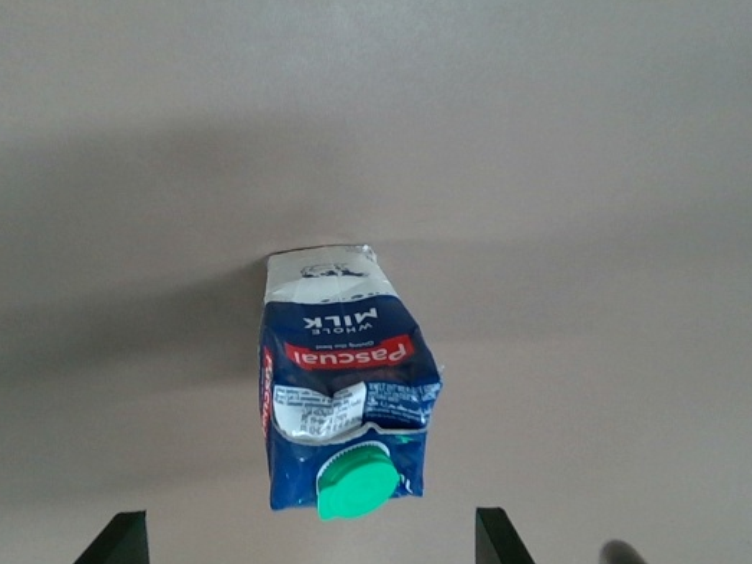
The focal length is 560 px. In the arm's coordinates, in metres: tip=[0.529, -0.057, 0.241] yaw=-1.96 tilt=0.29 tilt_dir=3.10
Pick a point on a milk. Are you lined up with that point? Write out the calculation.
Milk: at (345, 400)
Spot straight below the gripper: (305, 430)
Offset right in the image ≈ 0.015 m
Offset up in the image ≈ 0.011 m
Image right, in the arm's axes = (cos(yaw), sin(yaw)) = (cos(-1.96), sin(-1.96)) = (-0.379, -0.925)
Image up, in the arm's axes = (-sin(yaw), cos(yaw)) = (0.925, -0.379)
Move = offset right · image right + offset up · image up = 0.015 · (-0.379, -0.925) + 0.011 · (0.925, -0.379) = (0.004, -0.018) m
New position = tip + move = (0.529, -0.057) + (0.004, -0.018) = (0.533, -0.075) m
Distance to move = √(0.004² + (-0.018)²) = 0.018 m
Lined up (within 0.02 m)? 0.018 < 0.02, so yes
